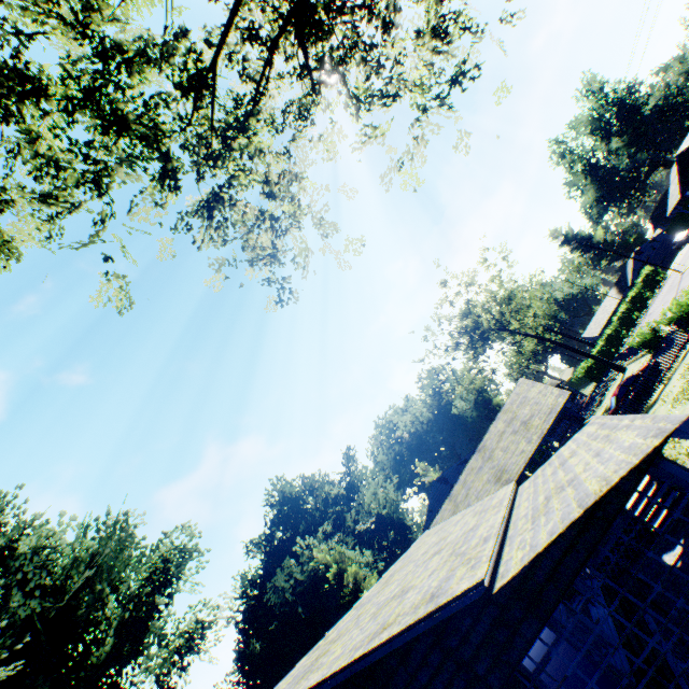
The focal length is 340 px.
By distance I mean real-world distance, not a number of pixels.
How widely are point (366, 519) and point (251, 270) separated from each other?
39.3m

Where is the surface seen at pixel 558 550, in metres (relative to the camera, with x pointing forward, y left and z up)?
(5.36, -3.33, -3.21)

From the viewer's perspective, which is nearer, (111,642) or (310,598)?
(111,642)

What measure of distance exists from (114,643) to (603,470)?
3542cm

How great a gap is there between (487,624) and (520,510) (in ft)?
15.3

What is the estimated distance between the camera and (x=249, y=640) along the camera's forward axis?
36.4m

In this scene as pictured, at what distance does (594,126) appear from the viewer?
252 ft

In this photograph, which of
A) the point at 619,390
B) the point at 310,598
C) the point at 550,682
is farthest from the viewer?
the point at 310,598

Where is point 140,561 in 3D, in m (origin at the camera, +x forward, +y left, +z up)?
(29.94, 17.73, -18.85)

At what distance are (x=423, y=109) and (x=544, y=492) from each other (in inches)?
386

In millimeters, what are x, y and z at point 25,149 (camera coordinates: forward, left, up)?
(9680, 8969, 5490)

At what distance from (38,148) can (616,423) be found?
16.5 m

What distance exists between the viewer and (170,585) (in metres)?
28.7

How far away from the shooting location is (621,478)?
5.16 meters

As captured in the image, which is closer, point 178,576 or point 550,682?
point 550,682

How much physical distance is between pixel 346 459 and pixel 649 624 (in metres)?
53.5

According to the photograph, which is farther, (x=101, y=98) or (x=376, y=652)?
(x=101, y=98)

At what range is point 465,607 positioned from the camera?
6258 millimetres

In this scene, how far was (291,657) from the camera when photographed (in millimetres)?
36375

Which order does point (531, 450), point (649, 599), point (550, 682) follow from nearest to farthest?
1. point (649, 599)
2. point (550, 682)
3. point (531, 450)

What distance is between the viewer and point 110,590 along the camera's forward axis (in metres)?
26.5

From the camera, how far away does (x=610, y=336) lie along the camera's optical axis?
55.8 metres

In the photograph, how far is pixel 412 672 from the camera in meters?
6.46
